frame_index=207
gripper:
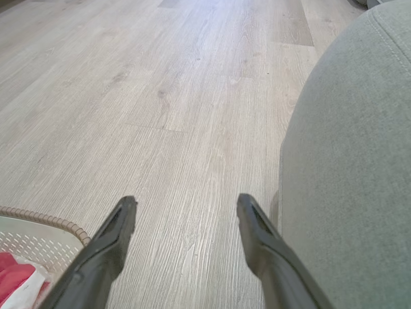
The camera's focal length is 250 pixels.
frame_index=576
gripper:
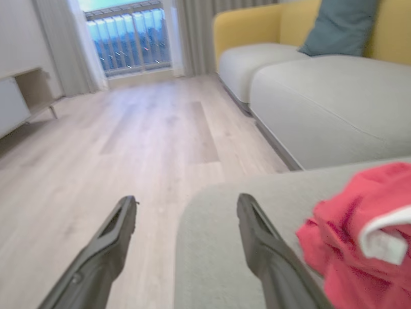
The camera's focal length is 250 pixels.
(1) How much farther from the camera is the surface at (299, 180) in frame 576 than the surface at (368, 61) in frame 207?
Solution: 22.6 cm.
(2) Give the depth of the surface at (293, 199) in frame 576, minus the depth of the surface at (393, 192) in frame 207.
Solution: 25.5 cm.
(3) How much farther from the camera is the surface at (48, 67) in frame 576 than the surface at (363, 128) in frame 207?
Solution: 283.7 cm.
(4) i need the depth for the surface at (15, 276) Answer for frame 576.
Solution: 75.8 cm.
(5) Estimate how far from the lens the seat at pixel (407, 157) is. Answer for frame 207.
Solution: 14.5 cm.
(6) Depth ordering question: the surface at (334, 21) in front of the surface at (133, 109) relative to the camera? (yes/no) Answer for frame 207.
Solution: No.
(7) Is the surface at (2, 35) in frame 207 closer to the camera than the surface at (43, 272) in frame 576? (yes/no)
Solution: No.
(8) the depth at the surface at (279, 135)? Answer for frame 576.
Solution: 115.6 cm.
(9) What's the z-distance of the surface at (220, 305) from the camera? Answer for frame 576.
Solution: 26.9 cm.
